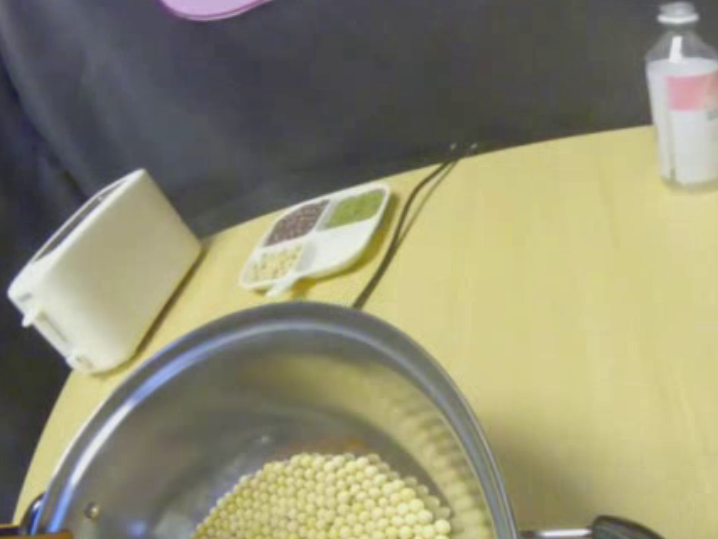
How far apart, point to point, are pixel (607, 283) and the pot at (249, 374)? Estimated: 0.274 m.
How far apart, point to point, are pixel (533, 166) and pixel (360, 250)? Estimated: 0.218 m.
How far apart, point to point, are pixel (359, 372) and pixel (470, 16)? Estimated: 0.508 m.
